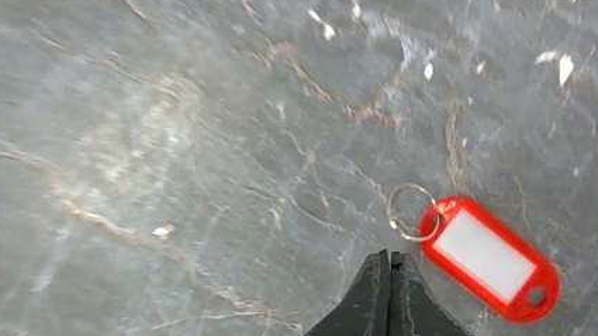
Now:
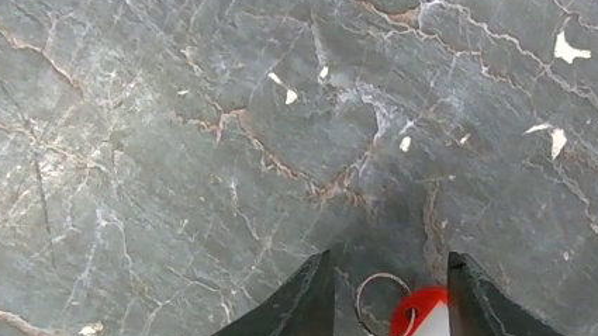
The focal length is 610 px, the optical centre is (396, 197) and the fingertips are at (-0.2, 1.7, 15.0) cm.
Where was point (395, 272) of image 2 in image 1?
[421, 183]
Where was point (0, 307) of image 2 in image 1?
[90, 210]
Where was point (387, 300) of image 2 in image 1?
[414, 208]
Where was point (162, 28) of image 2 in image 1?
out of view
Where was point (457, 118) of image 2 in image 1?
[474, 48]
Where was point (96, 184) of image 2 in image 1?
[167, 107]
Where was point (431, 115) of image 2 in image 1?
[450, 46]
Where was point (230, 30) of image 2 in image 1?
out of view
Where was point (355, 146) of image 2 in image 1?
[385, 74]
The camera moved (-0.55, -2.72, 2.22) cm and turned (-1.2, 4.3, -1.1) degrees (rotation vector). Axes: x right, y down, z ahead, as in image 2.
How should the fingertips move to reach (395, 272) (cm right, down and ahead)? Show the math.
Match in image 1: (421, 183)
Lens distortion: small
Corrected for the turn = (421, 183) rotated by (1.2, -4.3, 1.1) degrees = (376, 170)
Shift in y = 170 - 272 = -102 px
Pixels from centre = 170 - 197 = -27 px
Depth = (focal length × move down - pixels from centre × move ahead) / shift = (610 × (-2.72) - (-27) × 2.22) / (-102) = (-1659.2 - (-59.94)) / (-102) = -1599.26 / (-102) = 15.7 cm
Right of the camera = (x - centre x) × depth / focal length = (395 - 396) × 15.7 / 610 = 0.0 cm
Down from the camera = (y - centre y) × depth / focal length = (272 - 197) × 15.7 / 610 = 1.9 cm
Offset = (right, down, depth) - fingertips = (0.0, 1.9, 15.7) - (-0.2, 1.7, 15.0) = (0.2, 0.2, 0.7) cm
If I closed now, would that point be between the fingertips? yes
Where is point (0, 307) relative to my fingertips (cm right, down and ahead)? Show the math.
Match in image 1: (90, 210)
Lens distortion: small
Corrected for the turn = (90, 210) rotated by (1.2, -4.3, 1.1) degrees = (30, 191)
Shift in y = 191 - 307 = -116 px
Pixels from centre = 191 - 197 = -6 px
Depth = (focal length × move down - pixels from centre × move ahead) / shift = (610 × (-2.72) - (-6) × 2.22) / (-116) = (-1659.2 - (-13.32)) / (-116) = -1645.88 / (-116) = 14.2 cm
Right of the camera = (x - centre x) × depth / focal length = (0 - 396) × 14.2 / 610 = -9.2 cm
Down from the camera = (y - centre y) × depth / focal length = (307 - 197) × 14.2 / 610 = 2.6 cm
Offset = (right, down, depth) - fingertips = (-9.2, 2.6, 14.2) - (-0.2, 1.7, 15.0) = (-9.0, 0.9, -0.8) cm
If I closed now, would that point be between the fingertips? no
